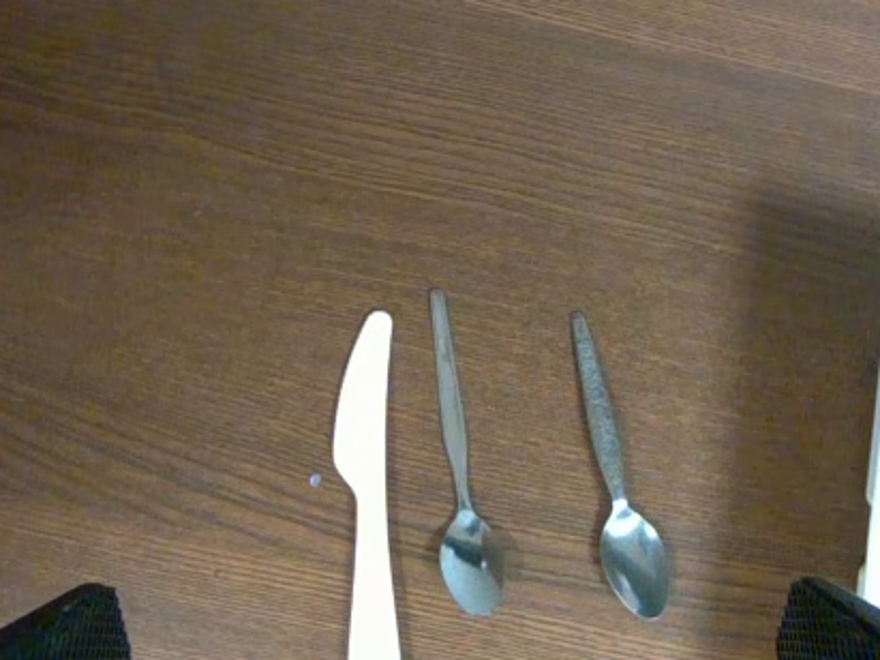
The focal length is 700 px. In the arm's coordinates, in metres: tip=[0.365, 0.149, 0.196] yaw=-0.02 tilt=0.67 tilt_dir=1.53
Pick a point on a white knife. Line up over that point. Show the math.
White knife: at (358, 433)
Going straight down, the gripper lands at: (445, 556)
Error right in the picture ≈ -0.039 m
Error up in the picture ≈ 0.051 m
Picture right, in the arm's axes = (cos(yaw), sin(yaw)) = (cos(-0.02), sin(-0.02)) = (1.000, -0.020)
Picture up, in the arm's axes = (-sin(yaw), cos(yaw)) = (0.020, 1.000)
Move = error right × picture right + error up × picture up = -0.039 × (1.000, -0.020) + 0.051 × (0.020, 1.000) = (-0.038, 0.052) m
New position = tip + move = (0.365, 0.149) + (-0.038, 0.052) = (0.327, 0.201) m
Distance to move = √((-0.038)² + 0.052²) = 0.064 m
Lined up before moving (within 0.02 m)? 0.064 ≥ 0.02, so no
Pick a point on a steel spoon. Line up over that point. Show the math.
Steel spoon: at (634, 556)
Going straight down, the gripper lands at: (445, 556)
Error right in the picture ≈ 0.081 m
Error up in the picture ≈ 0.001 m
Picture right, in the arm's axes = (cos(yaw), sin(yaw)) = (cos(-0.02), sin(-0.02)) = (1.000, -0.020)
Picture up, in the arm's axes = (-sin(yaw), cos(yaw)) = (0.020, 1.000)
Move = error right × picture right + error up × picture up = 0.081 × (1.000, -0.020) + 0.001 × (0.020, 1.000) = (0.081, -0.001) m
New position = tip + move = (0.365, 0.149) + (0.081, -0.001) = (0.446, 0.148) m
Distance to move = √(0.081² + (-0.001)²) = 0.081 m
Lined up before moving (within 0.02 m)? 0.081 ≥ 0.02, so no
